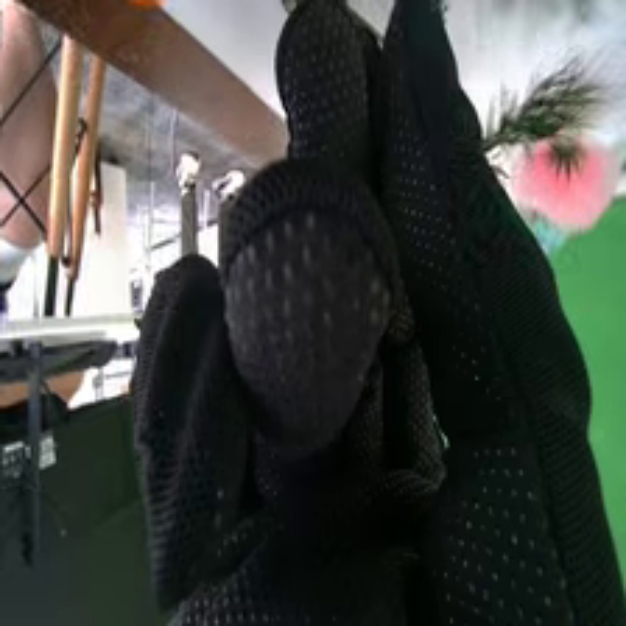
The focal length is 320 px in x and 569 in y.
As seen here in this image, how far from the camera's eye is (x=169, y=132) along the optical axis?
6.291 feet

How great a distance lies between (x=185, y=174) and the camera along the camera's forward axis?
6.989 feet

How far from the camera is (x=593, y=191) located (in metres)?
0.18

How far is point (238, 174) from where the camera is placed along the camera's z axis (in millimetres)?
2438

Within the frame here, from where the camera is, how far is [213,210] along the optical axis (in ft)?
8.84

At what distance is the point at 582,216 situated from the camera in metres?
0.18

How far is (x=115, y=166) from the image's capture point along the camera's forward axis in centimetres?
197.0

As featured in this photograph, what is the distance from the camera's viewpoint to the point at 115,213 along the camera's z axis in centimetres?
190.9

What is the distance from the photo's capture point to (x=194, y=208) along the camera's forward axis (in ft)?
7.20
